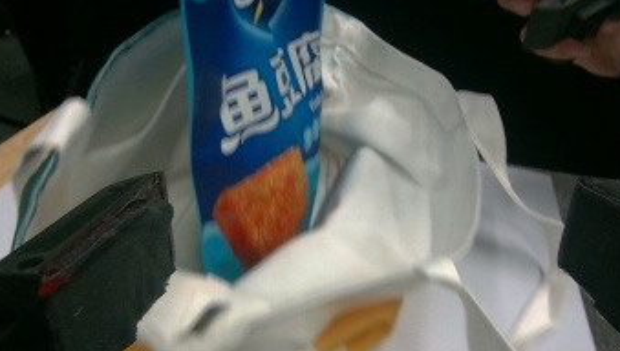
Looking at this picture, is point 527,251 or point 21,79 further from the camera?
point 21,79

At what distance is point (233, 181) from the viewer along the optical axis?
22.0 centimetres

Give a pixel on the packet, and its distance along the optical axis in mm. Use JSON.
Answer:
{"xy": [256, 94], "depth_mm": 218}

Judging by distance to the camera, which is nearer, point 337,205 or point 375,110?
point 337,205

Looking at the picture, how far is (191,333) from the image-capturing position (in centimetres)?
18.0

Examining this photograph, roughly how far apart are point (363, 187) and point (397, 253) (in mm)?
57

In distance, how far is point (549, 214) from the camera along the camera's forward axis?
363 millimetres

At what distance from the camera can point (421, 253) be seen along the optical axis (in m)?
0.254

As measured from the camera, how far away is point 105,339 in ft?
0.230

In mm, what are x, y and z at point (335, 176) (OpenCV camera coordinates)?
(22, 1, 337)

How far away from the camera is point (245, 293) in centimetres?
21.7

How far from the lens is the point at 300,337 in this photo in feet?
0.675

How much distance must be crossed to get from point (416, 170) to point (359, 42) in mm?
124

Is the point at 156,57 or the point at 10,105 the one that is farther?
the point at 10,105

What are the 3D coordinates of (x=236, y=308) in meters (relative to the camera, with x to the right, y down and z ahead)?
(-0.036, 0.065, 0.196)

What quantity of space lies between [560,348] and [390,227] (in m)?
0.150

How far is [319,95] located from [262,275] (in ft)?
0.428

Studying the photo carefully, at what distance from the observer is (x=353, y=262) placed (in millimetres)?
242
